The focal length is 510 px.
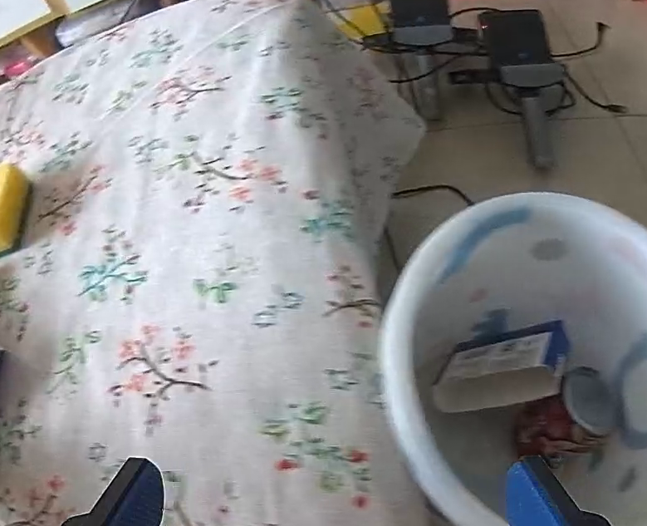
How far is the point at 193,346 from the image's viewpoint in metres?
0.24

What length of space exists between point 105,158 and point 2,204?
0.08 meters

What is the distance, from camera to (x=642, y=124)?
2.120 feet

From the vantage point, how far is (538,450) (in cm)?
32.5

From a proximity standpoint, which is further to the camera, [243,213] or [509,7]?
[509,7]

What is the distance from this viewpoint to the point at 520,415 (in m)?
0.34

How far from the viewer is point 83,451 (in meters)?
0.22

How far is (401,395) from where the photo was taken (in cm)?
20.2

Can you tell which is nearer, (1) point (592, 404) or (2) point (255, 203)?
(2) point (255, 203)

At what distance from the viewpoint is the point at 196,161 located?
29.9 cm

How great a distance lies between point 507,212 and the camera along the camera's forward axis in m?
0.25

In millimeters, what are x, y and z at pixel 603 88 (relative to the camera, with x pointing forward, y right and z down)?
(691, 434, -289)

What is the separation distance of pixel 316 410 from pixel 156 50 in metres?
0.32

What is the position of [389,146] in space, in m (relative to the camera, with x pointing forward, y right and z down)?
(0.482, 0.062, -0.112)

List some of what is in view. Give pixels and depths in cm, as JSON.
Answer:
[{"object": "can", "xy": [590, 400], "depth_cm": 29.4}, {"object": "white bucket", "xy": [416, 284], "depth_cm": 22.8}, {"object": "blue box", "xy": [507, 359], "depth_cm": 32.1}]

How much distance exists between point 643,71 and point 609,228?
0.66 meters

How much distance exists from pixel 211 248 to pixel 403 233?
39.4cm

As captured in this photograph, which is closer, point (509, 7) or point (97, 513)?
point (97, 513)
